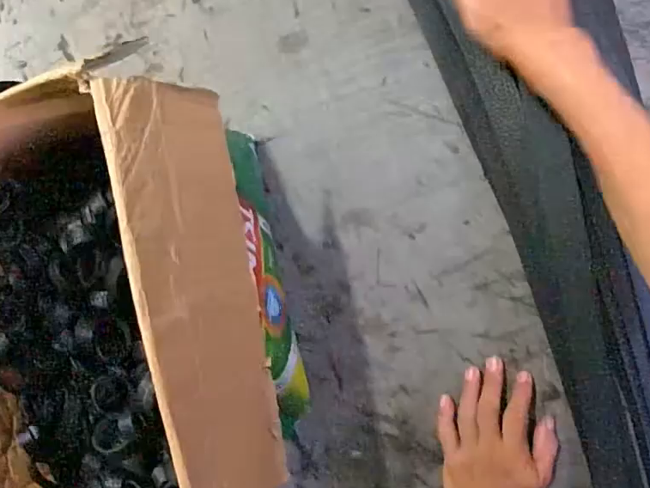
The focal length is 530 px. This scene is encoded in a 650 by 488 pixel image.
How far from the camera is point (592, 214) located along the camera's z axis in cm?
41.0

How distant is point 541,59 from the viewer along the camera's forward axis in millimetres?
365

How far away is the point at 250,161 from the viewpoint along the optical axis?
51.3 cm

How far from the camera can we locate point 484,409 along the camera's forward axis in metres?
0.452

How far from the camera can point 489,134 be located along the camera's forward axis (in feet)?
1.462

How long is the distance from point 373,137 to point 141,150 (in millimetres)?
251

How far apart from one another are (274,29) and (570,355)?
42.9 cm

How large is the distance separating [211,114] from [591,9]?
1.188 feet

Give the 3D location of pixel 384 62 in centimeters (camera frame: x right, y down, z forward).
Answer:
(5.4, -16.9, 47.2)

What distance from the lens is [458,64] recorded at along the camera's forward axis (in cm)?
44.6

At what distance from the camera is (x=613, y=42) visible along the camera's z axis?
1.367 ft

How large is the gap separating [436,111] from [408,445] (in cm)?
32.5

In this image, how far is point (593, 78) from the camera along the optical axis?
349 mm

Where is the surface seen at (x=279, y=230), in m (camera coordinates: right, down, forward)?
(-0.044, -0.012, 0.512)

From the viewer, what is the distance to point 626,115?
0.334 meters

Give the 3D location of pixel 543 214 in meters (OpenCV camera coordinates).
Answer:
(0.190, -0.022, 0.433)
